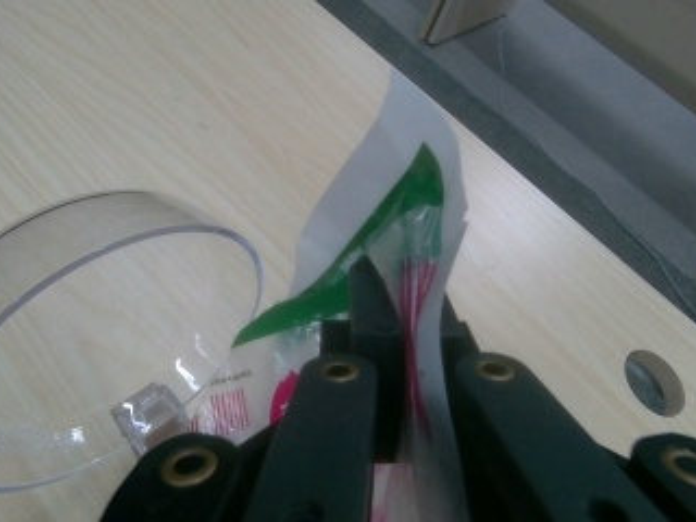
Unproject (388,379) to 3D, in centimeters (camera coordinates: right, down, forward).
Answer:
(0.7, 2.0, 8.0)

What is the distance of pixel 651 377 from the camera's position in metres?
0.350

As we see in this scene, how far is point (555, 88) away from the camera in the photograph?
1766 mm

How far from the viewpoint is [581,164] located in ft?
5.120

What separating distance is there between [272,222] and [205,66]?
0.517 ft

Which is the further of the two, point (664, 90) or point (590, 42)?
point (590, 42)

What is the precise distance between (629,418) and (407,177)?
30.6cm

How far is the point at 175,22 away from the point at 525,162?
129.5cm

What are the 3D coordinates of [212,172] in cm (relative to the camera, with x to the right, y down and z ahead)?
(-9.4, -6.1, 32.7)

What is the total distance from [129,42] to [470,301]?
1.079ft

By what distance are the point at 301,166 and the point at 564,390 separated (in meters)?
0.241

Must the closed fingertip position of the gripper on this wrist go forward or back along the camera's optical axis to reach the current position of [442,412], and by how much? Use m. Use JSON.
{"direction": "back", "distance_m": 0.042}

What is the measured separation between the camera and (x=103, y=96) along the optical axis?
13.10 inches

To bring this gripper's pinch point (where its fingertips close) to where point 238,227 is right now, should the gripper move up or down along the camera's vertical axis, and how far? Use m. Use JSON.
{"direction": "up", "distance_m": 0.029}

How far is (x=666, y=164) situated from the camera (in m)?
1.715

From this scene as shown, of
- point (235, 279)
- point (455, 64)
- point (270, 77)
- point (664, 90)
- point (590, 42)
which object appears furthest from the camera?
point (590, 42)

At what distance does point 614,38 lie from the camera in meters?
1.335

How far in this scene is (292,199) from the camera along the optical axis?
335 mm

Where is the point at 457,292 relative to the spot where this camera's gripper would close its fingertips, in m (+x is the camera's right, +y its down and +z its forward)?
(0.069, 0.016, 0.221)

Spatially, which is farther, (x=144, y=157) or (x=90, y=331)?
(x=144, y=157)

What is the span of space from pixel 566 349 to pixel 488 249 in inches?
3.55

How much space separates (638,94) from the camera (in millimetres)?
1927

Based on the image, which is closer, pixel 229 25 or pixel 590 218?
pixel 229 25

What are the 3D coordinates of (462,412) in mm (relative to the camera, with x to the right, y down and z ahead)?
(16, 21, 66)

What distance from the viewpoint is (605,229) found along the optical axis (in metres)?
1.422

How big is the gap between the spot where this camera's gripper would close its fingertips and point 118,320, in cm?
19.8

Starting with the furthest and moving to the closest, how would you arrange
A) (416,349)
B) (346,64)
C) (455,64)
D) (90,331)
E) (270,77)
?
1. (455,64)
2. (346,64)
3. (270,77)
4. (90,331)
5. (416,349)
